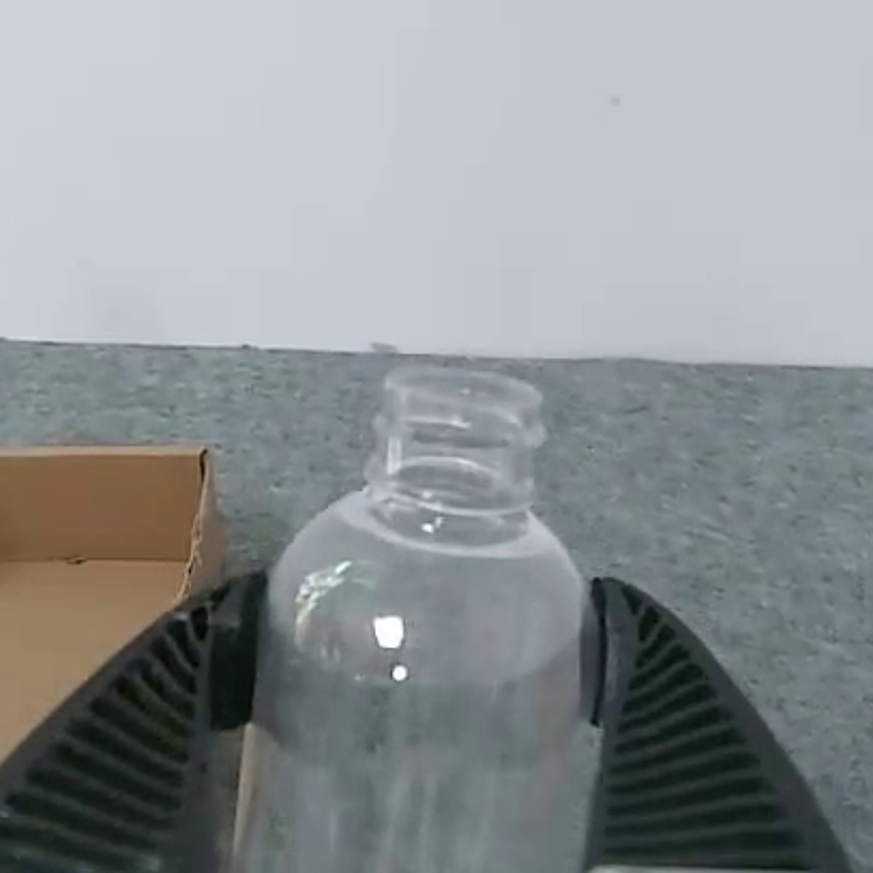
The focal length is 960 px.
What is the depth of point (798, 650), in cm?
34.1
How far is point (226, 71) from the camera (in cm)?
41.5
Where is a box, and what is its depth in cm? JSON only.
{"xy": [56, 550], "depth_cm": 36.3}
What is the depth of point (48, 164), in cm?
44.3
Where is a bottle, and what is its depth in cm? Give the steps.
Pixel: (412, 790)
Edges: (260, 636), (586, 669)
Size in pixels = √((586 − 260)² + (669 − 636)²) = 328 px
True size ≈ 4.1 cm
Depth = focal length × true size / size in pixels = 960 × 4.1 / 328 = 12.0 cm
